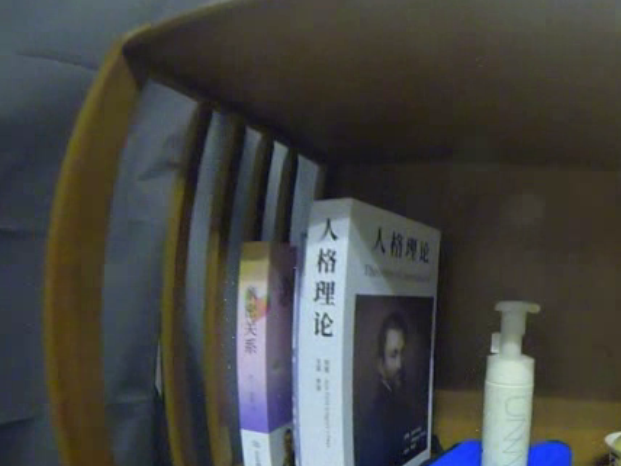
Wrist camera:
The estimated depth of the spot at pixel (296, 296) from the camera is three hundred eighty millimetres.
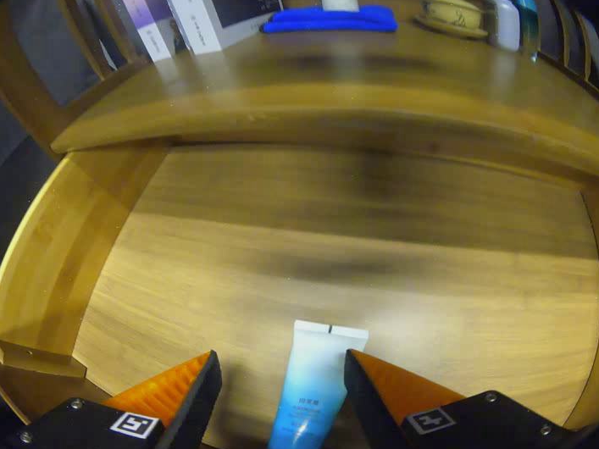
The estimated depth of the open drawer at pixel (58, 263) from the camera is one hundred sixty-two millimetres.
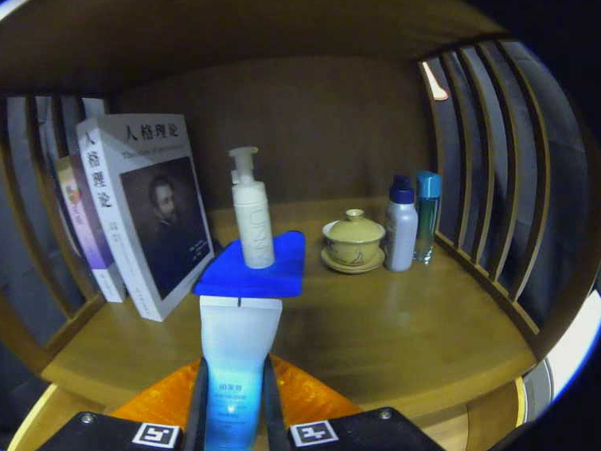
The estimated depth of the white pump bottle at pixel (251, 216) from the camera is three hundred twenty-one millimetres.
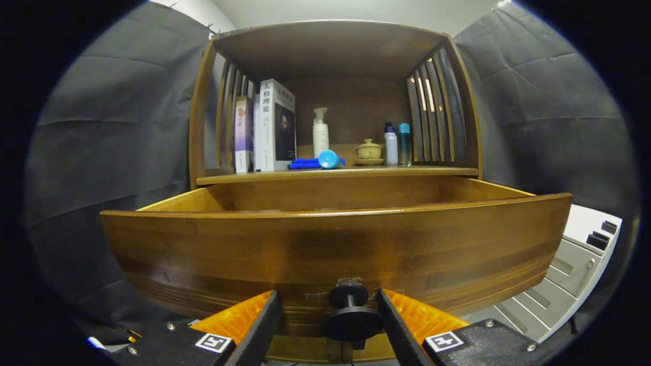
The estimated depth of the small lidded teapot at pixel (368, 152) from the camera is five hundred fifty-four millimetres.
